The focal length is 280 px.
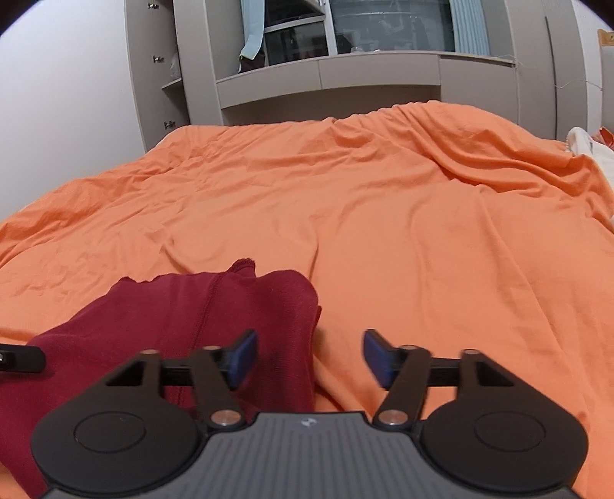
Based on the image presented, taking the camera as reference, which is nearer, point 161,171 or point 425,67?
point 161,171

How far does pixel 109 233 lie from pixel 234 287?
0.476 meters

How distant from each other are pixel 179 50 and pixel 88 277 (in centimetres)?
186.6

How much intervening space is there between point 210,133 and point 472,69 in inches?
53.25

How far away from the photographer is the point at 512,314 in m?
0.200

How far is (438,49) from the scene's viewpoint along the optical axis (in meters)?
1.606

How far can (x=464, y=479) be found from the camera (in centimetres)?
3.3

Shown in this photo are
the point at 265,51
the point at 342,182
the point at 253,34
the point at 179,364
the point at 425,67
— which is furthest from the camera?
the point at 265,51

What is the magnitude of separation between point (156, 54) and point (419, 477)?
2.403 m

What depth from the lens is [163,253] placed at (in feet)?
1.241

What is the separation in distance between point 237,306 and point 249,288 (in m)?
0.017

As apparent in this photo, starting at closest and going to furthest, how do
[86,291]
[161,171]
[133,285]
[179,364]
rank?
1. [179,364]
2. [133,285]
3. [86,291]
4. [161,171]

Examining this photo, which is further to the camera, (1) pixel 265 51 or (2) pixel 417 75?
(1) pixel 265 51

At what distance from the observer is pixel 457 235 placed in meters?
0.308

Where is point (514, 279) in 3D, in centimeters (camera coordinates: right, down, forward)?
(19.8, 1.2, 22.2)

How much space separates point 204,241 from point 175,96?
2.040m

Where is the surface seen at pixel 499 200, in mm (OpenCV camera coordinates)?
(288, -100, 353)

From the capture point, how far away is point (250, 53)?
1.452 meters

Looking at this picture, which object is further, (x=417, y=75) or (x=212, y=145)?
(x=417, y=75)

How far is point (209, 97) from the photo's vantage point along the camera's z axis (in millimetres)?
1525

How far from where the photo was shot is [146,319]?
0.184m

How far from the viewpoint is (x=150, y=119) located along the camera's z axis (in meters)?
1.581

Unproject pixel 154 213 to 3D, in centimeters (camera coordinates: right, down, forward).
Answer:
(-35.0, -12.0, 56.9)
